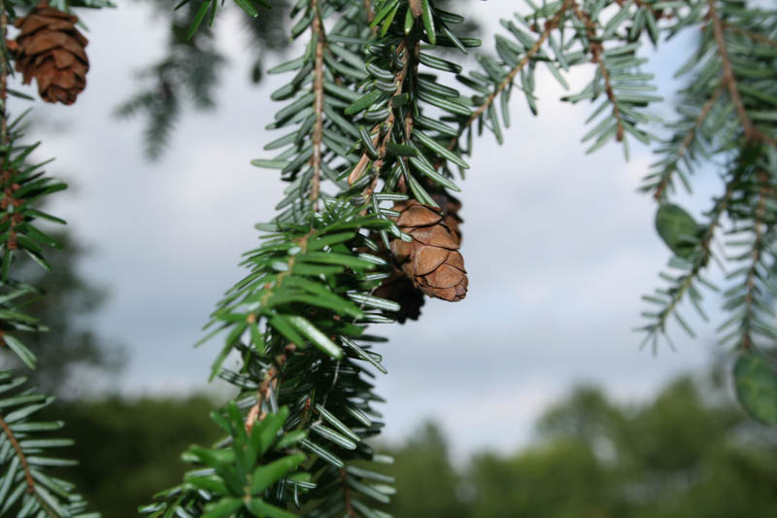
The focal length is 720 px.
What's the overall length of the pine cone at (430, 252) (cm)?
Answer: 2.0 cm.
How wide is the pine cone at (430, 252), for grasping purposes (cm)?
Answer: 1.1 cm.
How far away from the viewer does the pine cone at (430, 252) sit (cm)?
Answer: 12.7 cm.
